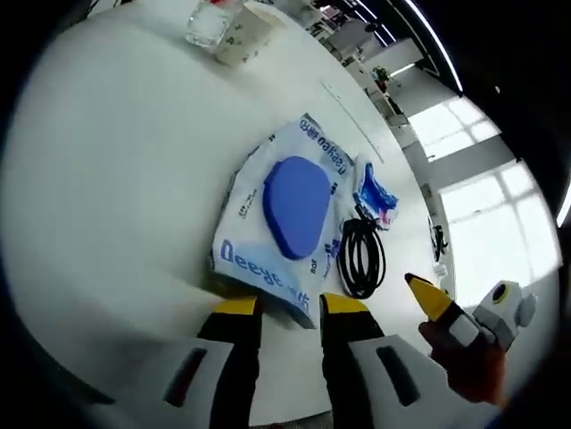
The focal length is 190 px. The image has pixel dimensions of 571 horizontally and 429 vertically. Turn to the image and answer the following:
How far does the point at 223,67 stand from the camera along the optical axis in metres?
0.17

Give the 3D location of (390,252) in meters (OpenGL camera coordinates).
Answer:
(0.202, -0.081, -0.341)

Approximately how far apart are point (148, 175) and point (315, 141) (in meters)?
0.19

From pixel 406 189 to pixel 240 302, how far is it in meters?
0.77

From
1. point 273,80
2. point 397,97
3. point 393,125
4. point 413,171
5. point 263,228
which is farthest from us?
point 397,97

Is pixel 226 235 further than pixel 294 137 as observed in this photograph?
No

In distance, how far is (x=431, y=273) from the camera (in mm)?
796

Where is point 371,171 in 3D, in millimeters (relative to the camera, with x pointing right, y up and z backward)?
(133, 68, -287)

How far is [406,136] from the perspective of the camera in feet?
10.31

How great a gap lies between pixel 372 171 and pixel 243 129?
0.720 ft

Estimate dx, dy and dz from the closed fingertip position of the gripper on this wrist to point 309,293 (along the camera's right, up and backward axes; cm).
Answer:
(1.9, -2.2, -3.4)

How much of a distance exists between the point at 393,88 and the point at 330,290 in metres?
6.54

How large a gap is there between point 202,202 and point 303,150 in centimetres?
12.9

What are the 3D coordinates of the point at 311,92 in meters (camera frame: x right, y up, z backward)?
(0.039, 0.226, -0.303)

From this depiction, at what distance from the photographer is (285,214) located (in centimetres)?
15.8

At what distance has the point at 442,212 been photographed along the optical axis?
2.02 meters

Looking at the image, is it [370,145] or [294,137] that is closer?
[294,137]

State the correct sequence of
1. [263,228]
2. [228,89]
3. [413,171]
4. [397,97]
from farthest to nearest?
1. [397,97]
2. [413,171]
3. [228,89]
4. [263,228]

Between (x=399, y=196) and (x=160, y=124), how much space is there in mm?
607

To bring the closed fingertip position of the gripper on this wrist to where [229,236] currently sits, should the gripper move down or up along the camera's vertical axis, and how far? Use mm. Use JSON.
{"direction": "up", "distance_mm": 35}

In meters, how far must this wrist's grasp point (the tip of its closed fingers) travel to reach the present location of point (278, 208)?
0.06

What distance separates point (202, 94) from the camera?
14.1cm

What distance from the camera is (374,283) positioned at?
0.23 m

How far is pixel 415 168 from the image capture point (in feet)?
4.83

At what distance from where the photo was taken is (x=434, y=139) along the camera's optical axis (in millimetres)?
2719

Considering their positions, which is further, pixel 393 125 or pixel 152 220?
pixel 393 125

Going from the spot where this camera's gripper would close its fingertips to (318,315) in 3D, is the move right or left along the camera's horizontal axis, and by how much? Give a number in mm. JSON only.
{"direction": "right", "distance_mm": 29}
